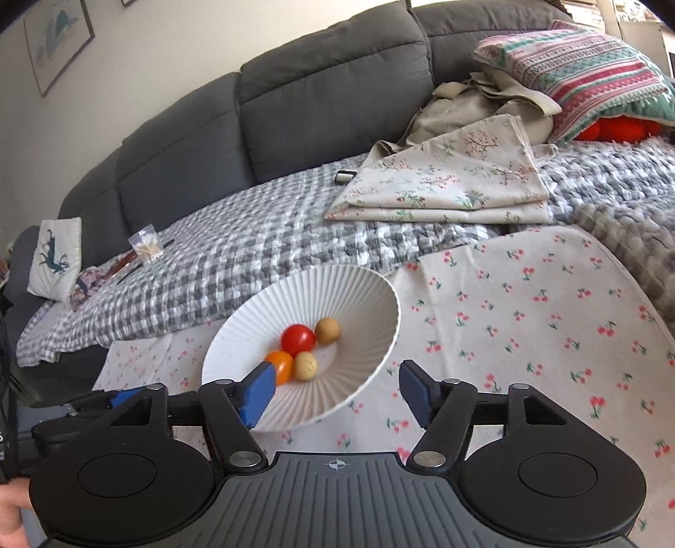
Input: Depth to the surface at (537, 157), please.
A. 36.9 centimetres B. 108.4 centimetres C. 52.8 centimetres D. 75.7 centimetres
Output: A
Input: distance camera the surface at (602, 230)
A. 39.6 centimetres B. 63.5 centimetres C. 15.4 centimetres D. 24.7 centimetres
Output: D
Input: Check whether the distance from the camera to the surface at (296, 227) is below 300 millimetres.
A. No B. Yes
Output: A
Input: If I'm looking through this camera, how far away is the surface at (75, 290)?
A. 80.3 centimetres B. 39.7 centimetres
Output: A
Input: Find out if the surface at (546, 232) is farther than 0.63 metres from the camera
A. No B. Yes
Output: A
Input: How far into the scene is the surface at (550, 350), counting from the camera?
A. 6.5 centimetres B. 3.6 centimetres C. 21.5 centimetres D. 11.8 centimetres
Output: C
